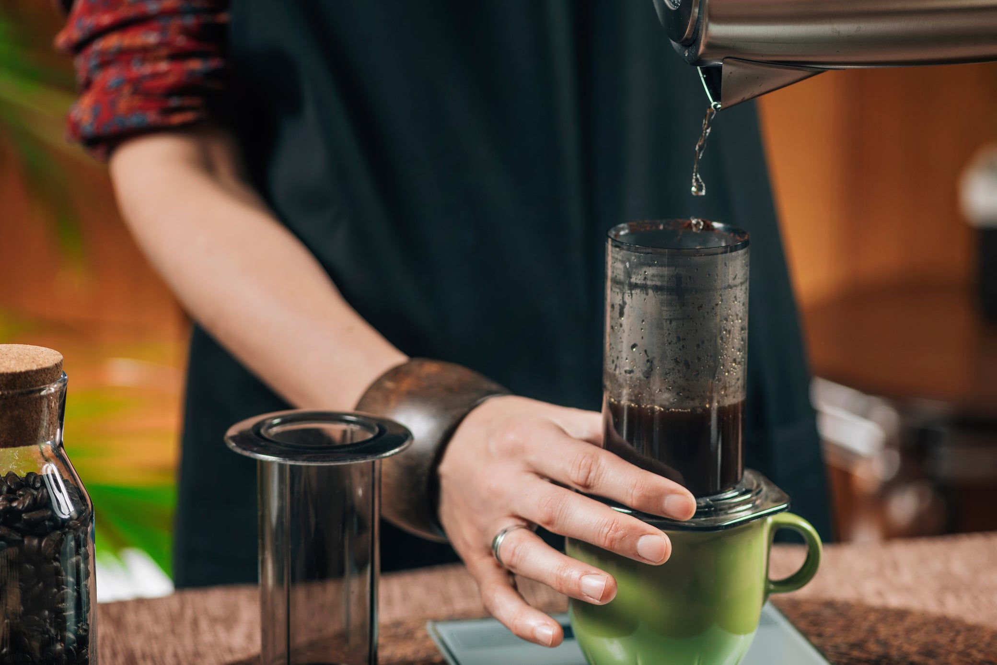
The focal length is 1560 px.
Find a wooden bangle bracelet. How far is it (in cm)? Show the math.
Pixel: (431, 434)
Edge pixels: (405, 530), (437, 360)
Span in pixels = sqrt((437 - 405)**2 + (530 - 360)**2) = 173 px
Physical span ~ 7.8 cm
Distance from the camera = focal length * physical span / span in pixels = 1560 * 7.8 / 173 = 70.3 cm
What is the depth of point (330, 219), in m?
0.910
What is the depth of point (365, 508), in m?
0.641
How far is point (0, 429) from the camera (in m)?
0.554
